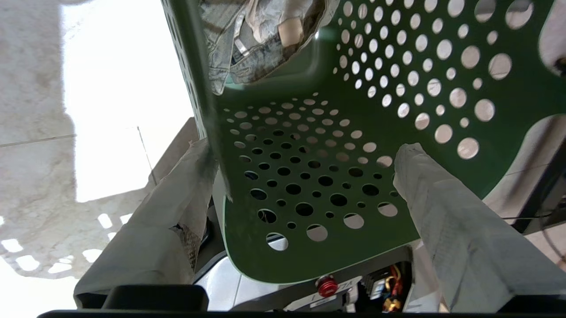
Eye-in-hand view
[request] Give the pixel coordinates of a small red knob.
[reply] [327, 286]
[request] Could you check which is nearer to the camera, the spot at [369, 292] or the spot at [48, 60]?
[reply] the spot at [48, 60]
